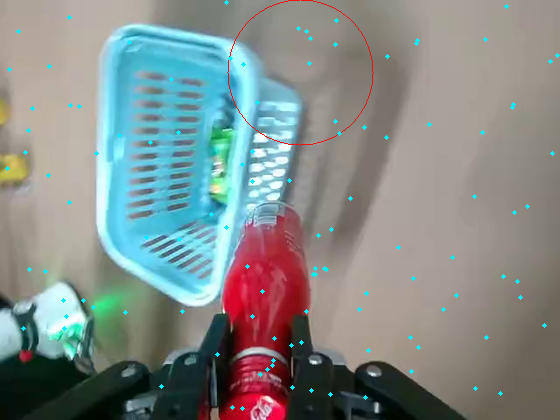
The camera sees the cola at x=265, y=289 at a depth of 6.6 inches.
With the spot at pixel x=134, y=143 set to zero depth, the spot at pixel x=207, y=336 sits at -14.0 inches.
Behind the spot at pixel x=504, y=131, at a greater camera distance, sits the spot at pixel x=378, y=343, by 5.3 inches.
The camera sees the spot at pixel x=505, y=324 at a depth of 16.8 inches.
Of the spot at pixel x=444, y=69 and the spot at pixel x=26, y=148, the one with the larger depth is the spot at pixel x=26, y=148.
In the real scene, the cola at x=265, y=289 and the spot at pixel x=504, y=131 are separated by 14.4 inches, point to point.
